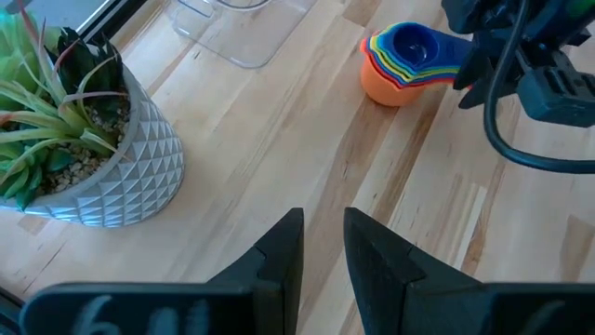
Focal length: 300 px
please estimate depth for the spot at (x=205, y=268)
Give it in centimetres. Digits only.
30.4
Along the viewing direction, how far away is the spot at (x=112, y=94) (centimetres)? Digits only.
21.3
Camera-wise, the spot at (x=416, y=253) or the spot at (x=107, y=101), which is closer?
spot at (x=416, y=253)
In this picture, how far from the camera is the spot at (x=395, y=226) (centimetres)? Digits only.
32.8
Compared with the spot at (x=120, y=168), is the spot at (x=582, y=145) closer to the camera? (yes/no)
no
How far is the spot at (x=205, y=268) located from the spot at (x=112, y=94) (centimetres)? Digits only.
18.2
